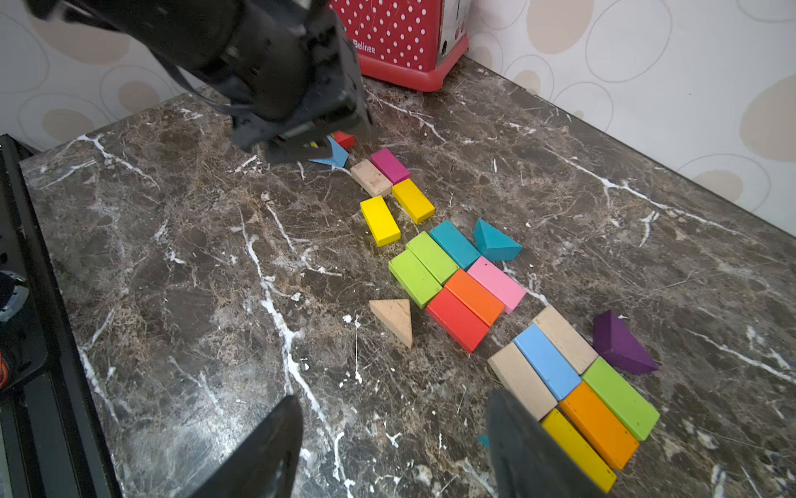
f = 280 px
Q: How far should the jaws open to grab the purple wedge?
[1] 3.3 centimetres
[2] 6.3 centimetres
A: [1] 3.3 centimetres
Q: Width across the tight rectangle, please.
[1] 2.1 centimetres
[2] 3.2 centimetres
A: [2] 3.2 centimetres
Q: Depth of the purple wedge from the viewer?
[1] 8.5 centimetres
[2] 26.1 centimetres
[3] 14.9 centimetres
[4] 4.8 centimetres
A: [2] 26.1 centimetres
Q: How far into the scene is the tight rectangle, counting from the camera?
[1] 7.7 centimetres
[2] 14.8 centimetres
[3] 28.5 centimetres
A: [3] 28.5 centimetres
